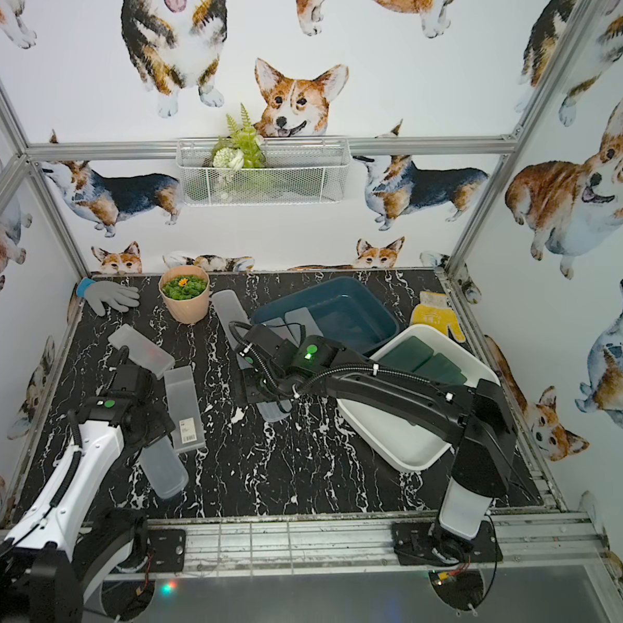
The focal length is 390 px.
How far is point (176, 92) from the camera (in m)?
0.87
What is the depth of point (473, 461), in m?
0.45
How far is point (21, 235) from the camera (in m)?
0.94
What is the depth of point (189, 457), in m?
0.87
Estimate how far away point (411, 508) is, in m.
0.81
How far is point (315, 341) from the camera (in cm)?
58.0
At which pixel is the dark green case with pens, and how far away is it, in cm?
(411, 352), 99.4 cm
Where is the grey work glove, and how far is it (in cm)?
(98, 293), 118.9 cm
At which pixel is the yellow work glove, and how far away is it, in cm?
(433, 310), 112.7 cm
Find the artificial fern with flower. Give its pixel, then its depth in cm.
(241, 149), 83.6 cm
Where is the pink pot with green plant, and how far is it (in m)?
(184, 289), 1.032 m
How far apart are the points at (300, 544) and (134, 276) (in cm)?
88.7
